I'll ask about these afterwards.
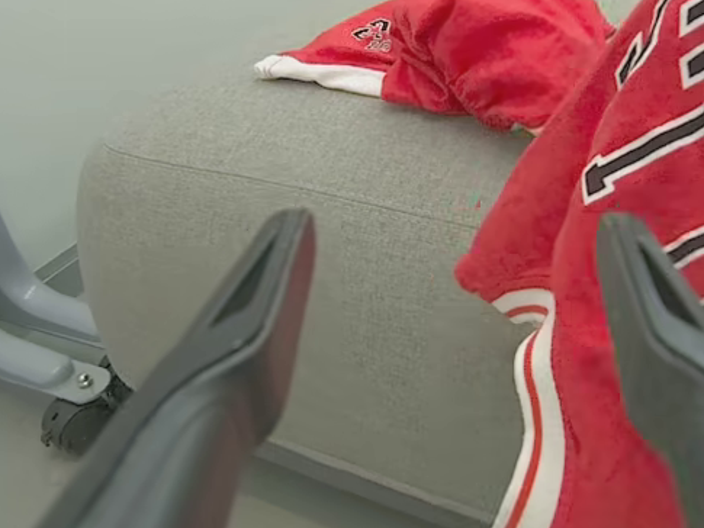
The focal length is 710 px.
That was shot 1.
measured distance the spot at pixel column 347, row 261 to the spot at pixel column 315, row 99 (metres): 0.135
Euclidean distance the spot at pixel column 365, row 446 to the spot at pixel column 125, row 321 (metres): 0.218
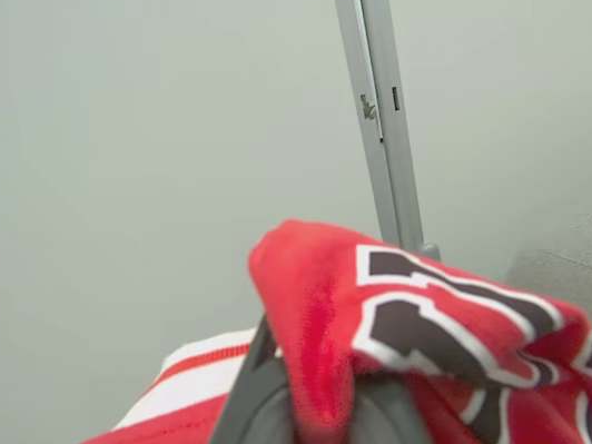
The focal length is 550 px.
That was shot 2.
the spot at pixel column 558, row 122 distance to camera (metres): 0.964
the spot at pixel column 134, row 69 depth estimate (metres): 0.654
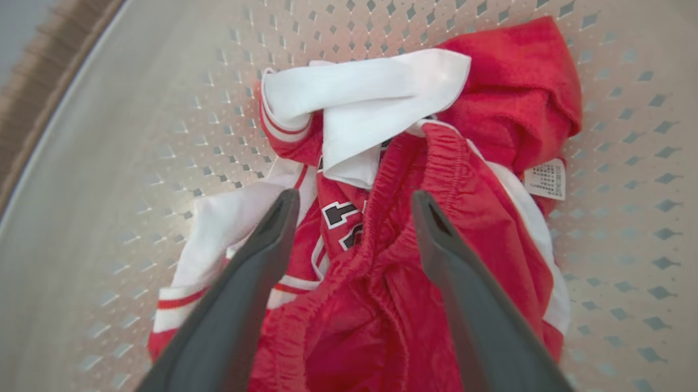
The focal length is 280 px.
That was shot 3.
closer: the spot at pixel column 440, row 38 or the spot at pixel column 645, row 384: spot at pixel column 645, row 384
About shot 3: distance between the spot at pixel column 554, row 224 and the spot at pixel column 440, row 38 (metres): 0.151
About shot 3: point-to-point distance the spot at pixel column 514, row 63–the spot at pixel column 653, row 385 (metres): 0.163
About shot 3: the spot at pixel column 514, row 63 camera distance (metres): 0.145
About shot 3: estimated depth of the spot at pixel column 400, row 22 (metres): 0.168
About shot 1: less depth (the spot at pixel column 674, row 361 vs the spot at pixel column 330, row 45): spot at pixel column 674, row 361
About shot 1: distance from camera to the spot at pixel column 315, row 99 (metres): 0.506
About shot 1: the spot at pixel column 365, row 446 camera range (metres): 0.508
